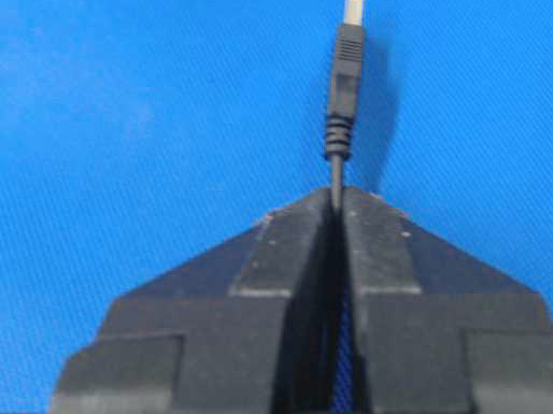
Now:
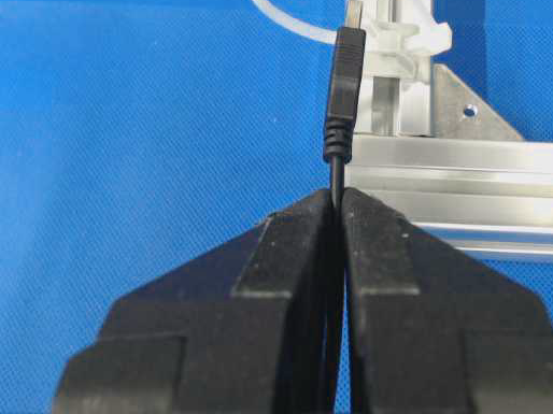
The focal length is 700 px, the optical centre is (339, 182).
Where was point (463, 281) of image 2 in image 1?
on the gripper
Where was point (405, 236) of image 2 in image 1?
on the gripper
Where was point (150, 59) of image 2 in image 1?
out of view
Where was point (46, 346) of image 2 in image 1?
out of view
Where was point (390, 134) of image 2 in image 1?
out of view
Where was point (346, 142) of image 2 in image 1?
moved
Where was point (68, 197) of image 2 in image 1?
out of view
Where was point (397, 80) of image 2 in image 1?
out of view
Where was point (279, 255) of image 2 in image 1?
on the gripper
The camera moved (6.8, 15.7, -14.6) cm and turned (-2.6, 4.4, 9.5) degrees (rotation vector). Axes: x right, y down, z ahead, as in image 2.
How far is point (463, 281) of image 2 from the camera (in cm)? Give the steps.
Same point in image 1: it moves with the camera, so can't triangulate
Estimated depth ≈ 8.8 cm
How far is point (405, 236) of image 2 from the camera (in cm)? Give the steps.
Same point in image 1: it moves with the camera, so can't triangulate
Estimated depth ≈ 11.0 cm
